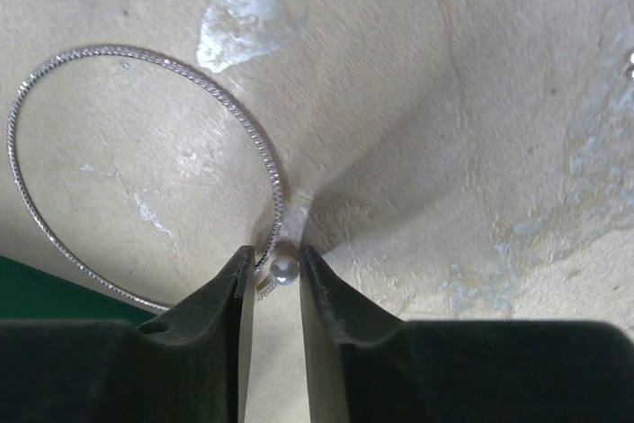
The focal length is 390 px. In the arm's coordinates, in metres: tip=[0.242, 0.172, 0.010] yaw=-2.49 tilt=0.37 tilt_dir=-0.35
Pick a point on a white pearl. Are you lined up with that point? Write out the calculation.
White pearl: at (285, 265)
Going straight down, the gripper lands at: (276, 252)
Gap right in the image ≈ 0.003 m
Gap up in the image ≈ -0.004 m
Image right, in the arm's axes = (cos(yaw), sin(yaw)) = (cos(-2.49), sin(-2.49)) = (-0.795, -0.606)
Image up, in the arm's axes = (-sin(yaw), cos(yaw)) = (0.606, -0.795)
Move = gap right × image right + gap up × image up = 0.003 × (-0.795, -0.606) + (-0.004) × (0.606, -0.795) = (-0.005, 0.001) m
Target = tip + move = (0.242, 0.172) + (-0.005, 0.001) = (0.237, 0.173) m
Distance to move = √((-0.005)² + 0.001²) = 0.005 m
Lined up (within 0.02 m)? 0.005 < 0.02, so yes
